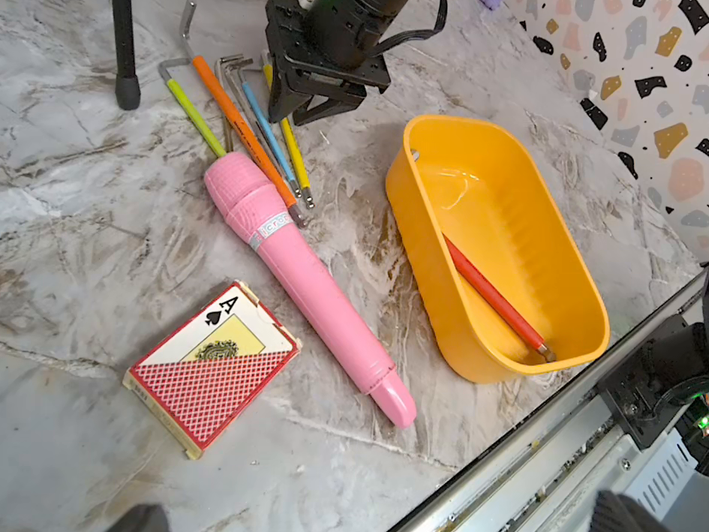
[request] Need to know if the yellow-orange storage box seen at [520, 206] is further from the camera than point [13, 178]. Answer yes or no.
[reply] yes
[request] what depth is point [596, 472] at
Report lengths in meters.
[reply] 0.448 m
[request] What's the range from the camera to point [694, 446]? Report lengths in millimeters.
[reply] 516 mm
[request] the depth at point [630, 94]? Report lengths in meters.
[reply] 0.768 m
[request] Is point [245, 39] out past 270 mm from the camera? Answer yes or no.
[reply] yes
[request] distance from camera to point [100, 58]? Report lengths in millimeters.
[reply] 415 mm
